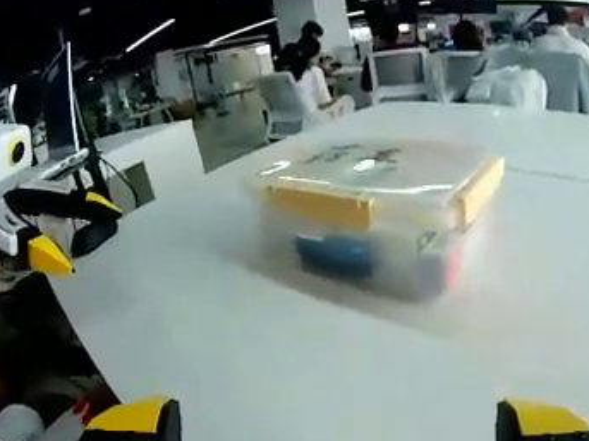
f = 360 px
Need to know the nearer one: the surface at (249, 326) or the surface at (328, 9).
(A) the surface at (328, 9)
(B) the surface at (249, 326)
B
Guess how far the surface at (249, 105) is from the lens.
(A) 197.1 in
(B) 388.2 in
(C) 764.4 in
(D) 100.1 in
A
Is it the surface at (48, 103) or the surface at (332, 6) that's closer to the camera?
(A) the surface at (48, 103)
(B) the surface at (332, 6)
A
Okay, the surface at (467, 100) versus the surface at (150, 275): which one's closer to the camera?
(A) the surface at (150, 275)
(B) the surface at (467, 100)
A
